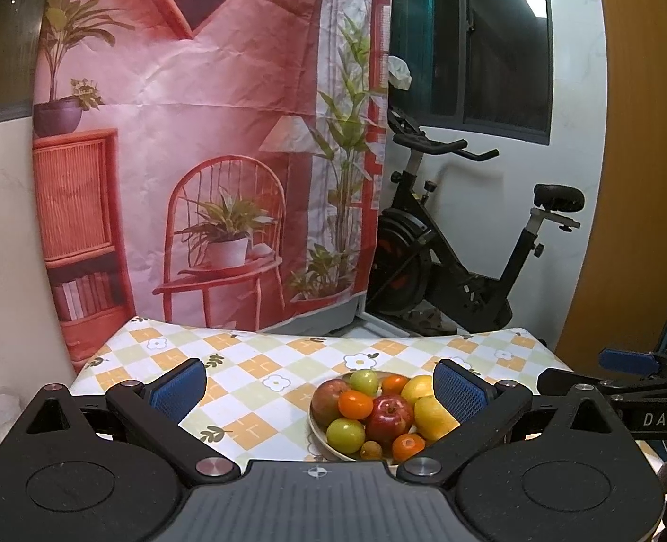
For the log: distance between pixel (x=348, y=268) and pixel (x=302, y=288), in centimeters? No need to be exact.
Roughly 25 cm.
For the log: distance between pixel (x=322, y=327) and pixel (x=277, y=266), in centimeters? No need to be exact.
Roughly 41 cm.
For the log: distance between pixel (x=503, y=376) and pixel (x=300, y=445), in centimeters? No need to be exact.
Roughly 39 cm.
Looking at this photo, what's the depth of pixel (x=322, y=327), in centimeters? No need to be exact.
Roughly 148 cm.
